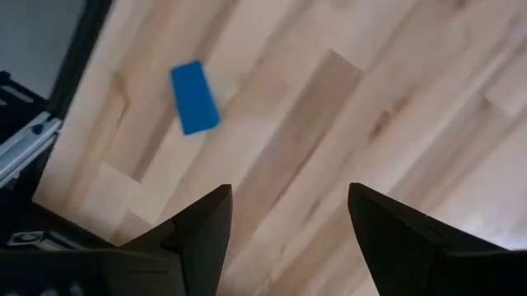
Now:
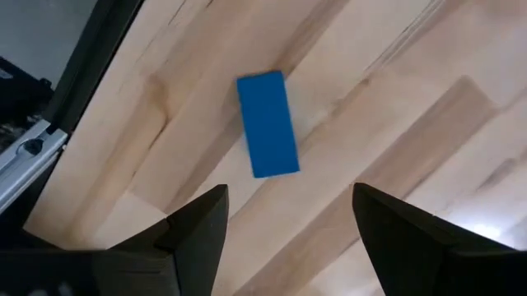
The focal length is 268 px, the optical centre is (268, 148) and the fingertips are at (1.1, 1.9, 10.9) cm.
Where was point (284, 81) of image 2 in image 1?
[202, 67]
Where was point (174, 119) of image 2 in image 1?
[132, 103]
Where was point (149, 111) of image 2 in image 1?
[115, 98]
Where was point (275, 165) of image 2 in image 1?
[198, 124]
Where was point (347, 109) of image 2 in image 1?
[251, 84]
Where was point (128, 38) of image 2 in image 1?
[95, 47]
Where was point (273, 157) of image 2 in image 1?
[198, 120]
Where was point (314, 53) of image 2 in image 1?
[221, 45]
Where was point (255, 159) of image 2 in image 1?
[185, 122]
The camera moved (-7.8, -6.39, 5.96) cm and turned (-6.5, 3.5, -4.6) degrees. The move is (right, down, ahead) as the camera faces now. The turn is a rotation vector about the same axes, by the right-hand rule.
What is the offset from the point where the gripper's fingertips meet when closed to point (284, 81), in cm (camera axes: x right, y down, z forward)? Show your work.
Same point in image 1: (202, 67)
Lens distortion: small
Without the rotation = (202, 67) rotated by (6.5, -3.5, 4.6) degrees = (189, 25)
Shift in x = 189 − 284 = -95 px
Pixels from centre = 189 − 268 = -79 px
Depth = (focal length × move right − pixels from centre × move ahead) / shift = (268 × (-7.8) − (-79) × 5.96) / (-95) = (-2090.4 − (-470.84)) / (-95) = -1619.56 / (-95) = 17.0 cm
Right of the camera = (x − centre x) × depth / focal length = (284 − 268) × 17.0 / 268 = 1.0 cm
Down from the camera = (y − centre y) × depth / focal length = (81 − 148) × 17.0 / 268 = -4.2 cm
From the fingertips = (right, down, depth) − fingertips = (1.0, -4.2, 17.0) − (1.1, 1.9, 10.9) = (-0.1, -6.1, 6.1) cm
Would closing now pinch that exact spot? no
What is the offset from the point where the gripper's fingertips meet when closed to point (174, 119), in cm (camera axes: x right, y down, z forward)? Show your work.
Same point in image 1: (132, 103)
Lens distortion: small
Without the rotation = (132, 103) rotated by (6.5, -3.5, 4.6) degrees = (112, 57)
Shift in x = 112 − 174 = -62 px
Pixels from centre = 112 − 268 = -156 px
Depth = (focal length × move right − pixels from centre × move ahead) / shift = (268 × (-7.8) − (-156) × 5.96) / (-62) = (-2090.4 − (-929.76)) / (-62) = -1160.64 / (-62) = 18.7 cm
Right of the camera = (x − centre x) × depth / focal length = (174 − 268) × 18.7 / 268 = -6.6 cm
Down from the camera = (y − centre y) × depth / focal length = (119 − 148) × 18.7 / 268 = -2.0 cm
From the fingertips = (right, down, depth) − fingertips = (-6.6, -2.0, 18.7) − (1.1, 1.9, 10.9) = (-7.7, -3.9, 7.8) cm
Would closing now pinch that exact spot? no
